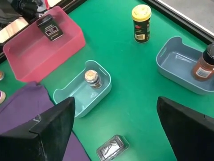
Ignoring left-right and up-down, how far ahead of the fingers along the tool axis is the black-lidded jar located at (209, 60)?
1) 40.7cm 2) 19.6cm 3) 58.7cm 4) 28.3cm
2
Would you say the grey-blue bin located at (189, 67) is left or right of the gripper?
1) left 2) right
2
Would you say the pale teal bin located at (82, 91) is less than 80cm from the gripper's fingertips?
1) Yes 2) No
1
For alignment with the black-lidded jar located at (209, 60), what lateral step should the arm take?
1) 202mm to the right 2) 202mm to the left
1
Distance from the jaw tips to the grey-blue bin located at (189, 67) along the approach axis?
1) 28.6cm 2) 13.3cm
1
